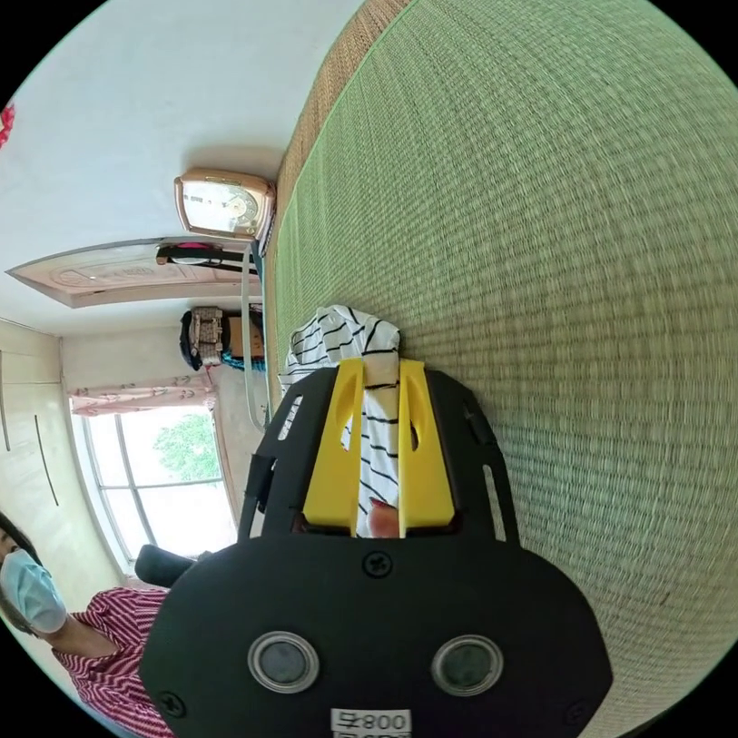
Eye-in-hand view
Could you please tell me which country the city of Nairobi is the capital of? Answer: Nairobi is the capital of Kenya.
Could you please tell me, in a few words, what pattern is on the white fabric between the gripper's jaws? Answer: Thin black stripes
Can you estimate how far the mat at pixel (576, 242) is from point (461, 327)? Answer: About 6.8 centimeters.
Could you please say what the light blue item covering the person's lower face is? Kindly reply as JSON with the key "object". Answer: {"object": "face mask"}
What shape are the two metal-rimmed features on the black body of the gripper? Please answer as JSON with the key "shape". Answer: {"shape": "circle"}
